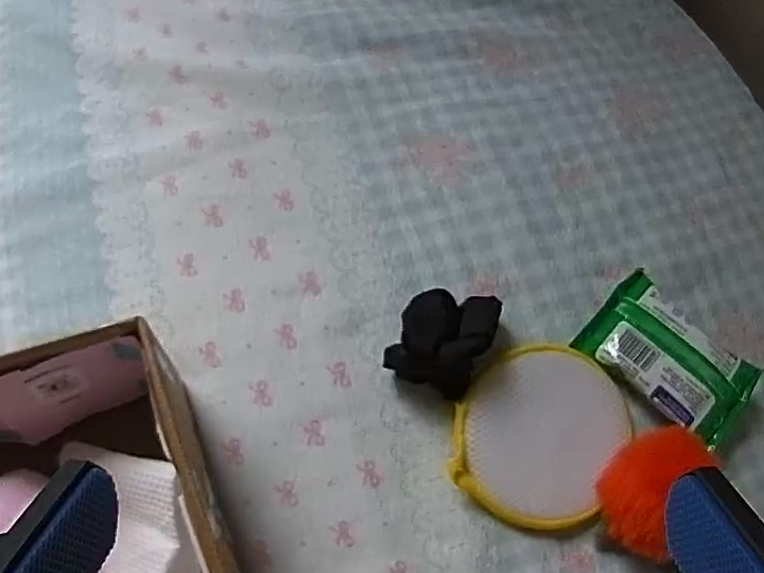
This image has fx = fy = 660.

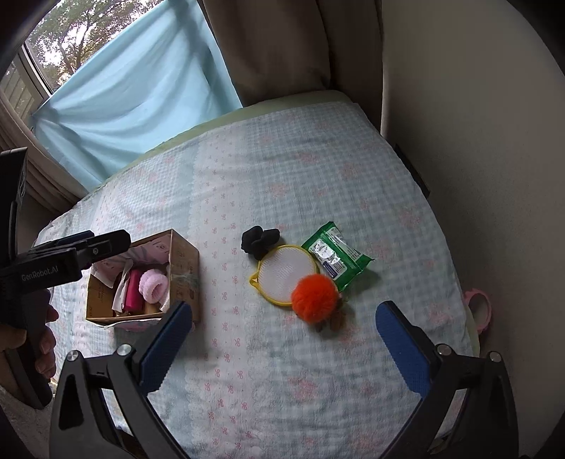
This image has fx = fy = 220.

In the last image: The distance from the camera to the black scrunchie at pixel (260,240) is 38.8cm.
